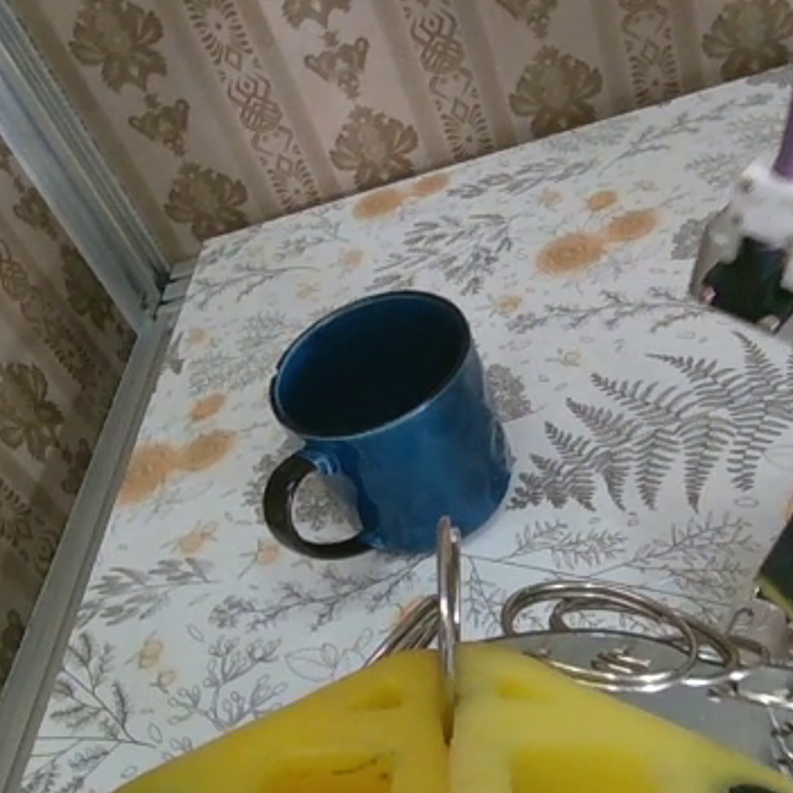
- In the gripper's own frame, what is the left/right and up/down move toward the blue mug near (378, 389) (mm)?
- left by 29 mm / down by 117 mm
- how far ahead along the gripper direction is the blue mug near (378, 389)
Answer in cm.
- 29.8 cm
